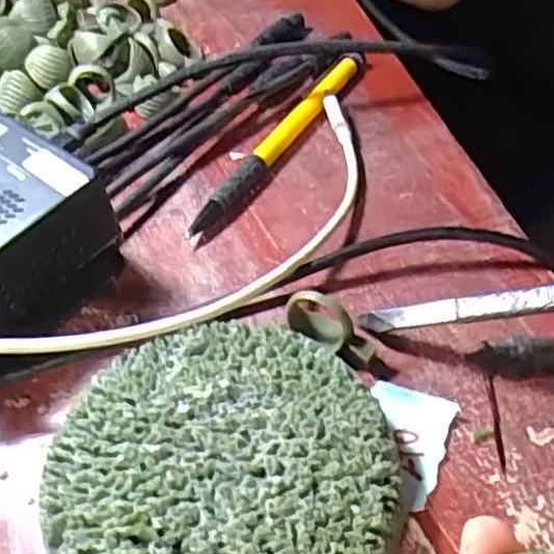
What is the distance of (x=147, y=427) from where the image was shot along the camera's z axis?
21.2 cm

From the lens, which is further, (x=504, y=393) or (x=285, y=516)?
(x=504, y=393)

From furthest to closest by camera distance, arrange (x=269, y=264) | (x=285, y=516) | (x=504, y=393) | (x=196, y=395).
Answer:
(x=269, y=264), (x=504, y=393), (x=196, y=395), (x=285, y=516)

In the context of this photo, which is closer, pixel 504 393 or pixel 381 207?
pixel 504 393

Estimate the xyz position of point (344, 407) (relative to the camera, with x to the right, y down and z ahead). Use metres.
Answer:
(0.020, 0.039, 0.215)

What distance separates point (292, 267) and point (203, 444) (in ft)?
0.273

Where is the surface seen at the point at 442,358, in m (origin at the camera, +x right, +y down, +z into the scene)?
(0.058, 0.029, 0.254)

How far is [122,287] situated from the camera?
0.282m

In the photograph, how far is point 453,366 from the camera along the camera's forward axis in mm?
250

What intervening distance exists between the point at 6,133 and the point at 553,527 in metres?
0.228

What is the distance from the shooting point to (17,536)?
0.217 metres

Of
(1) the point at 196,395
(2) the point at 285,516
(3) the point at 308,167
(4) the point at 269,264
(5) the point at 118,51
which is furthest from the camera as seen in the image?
(5) the point at 118,51

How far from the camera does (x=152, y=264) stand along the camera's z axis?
0.950ft

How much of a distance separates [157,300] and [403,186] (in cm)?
11.6

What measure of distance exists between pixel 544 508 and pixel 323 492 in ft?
0.227

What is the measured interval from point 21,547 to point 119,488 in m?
0.044

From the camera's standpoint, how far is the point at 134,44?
351mm

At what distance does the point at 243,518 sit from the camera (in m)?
0.192

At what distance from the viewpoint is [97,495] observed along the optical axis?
0.658 ft

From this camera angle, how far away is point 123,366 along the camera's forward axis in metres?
0.230

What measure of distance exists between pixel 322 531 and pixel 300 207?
0.495ft

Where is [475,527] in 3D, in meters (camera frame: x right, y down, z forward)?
(0.044, 0.056, 0.159)

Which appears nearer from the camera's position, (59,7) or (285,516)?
(285,516)
